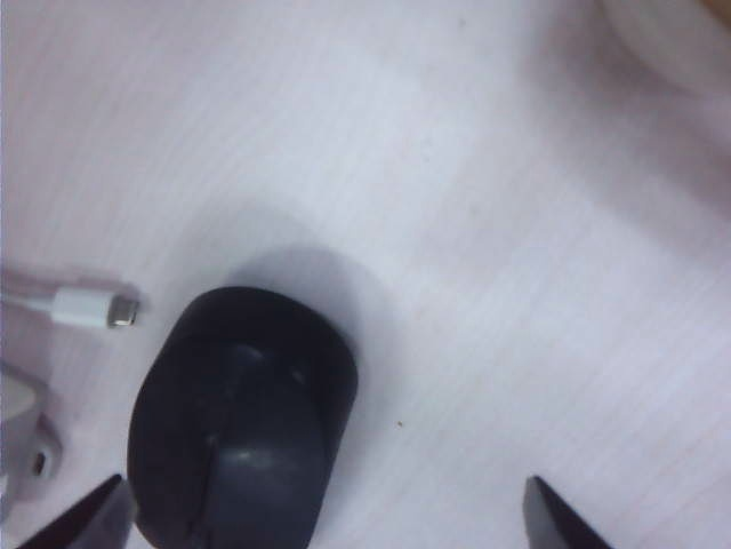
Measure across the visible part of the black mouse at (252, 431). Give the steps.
Actual span ≈ 5.9 cm
Edge pixels: (138, 396), (335, 457)
Span in the image = √((335 - 138)² + (457 - 396)²) = 206 px
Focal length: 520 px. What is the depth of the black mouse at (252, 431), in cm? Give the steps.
Distance from the camera = focal length × actual span / span in the image = 520 × 5.9 / 206 = 14.9 cm
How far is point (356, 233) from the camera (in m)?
0.16
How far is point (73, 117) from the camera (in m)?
0.17
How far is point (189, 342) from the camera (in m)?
0.14
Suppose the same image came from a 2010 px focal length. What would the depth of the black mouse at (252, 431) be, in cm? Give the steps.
Distance from the camera = focal length × actual span / span in the image = 2010 × 5.9 / 206 = 57.6 cm
